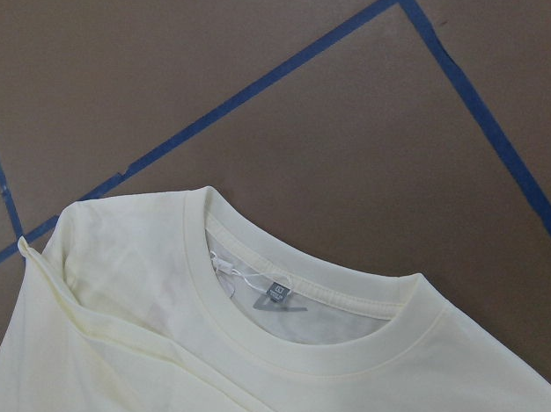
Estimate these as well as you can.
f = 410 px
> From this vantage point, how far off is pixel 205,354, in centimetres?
about 29.9 centimetres
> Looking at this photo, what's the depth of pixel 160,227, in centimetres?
about 32.1 centimetres
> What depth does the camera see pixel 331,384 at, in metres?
about 0.269 metres
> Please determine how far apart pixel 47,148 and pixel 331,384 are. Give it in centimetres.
about 33.2 centimetres
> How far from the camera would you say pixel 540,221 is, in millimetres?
about 247 millimetres
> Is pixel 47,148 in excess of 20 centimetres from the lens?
yes
